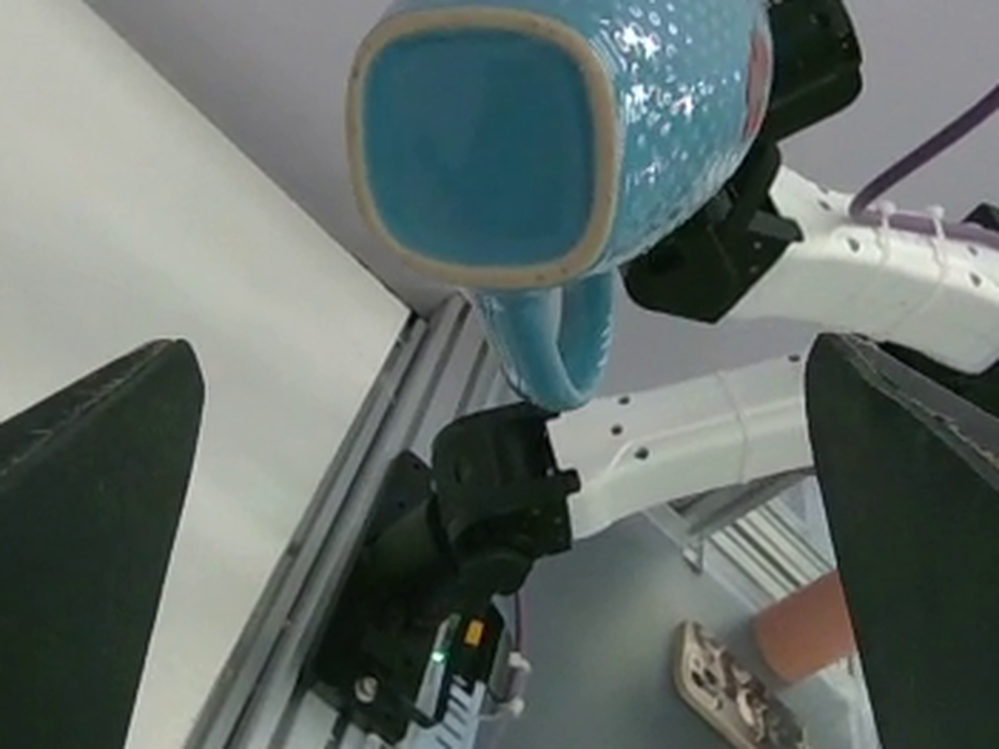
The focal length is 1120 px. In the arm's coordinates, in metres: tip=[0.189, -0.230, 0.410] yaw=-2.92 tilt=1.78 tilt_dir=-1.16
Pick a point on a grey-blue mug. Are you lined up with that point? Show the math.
Grey-blue mug: at (562, 89)
Where the gripper would land if it went straight down: below the image
Gap right in the image ≈ -0.001 m
Gap up in the image ≈ 0.053 m
Image right, in the arm's axes = (cos(yaw), sin(yaw)) = (cos(-2.92), sin(-2.92)) = (-0.976, -0.220)
Image up, in the arm's axes = (-sin(yaw), cos(yaw)) = (0.220, -0.976)
Move = gap right · image right + gap up · image up = -0.001 · (-0.976, -0.220) + 0.053 · (0.220, -0.976) = (0.013, -0.052) m
Target = tip + move = (0.189, -0.230) + (0.013, -0.052) = (0.202, -0.282) m
Length of the move = √(0.013² + (-0.052)²) = 0.054 m
Lined up (within 0.02 m)? 0.054 ≥ 0.02, so no
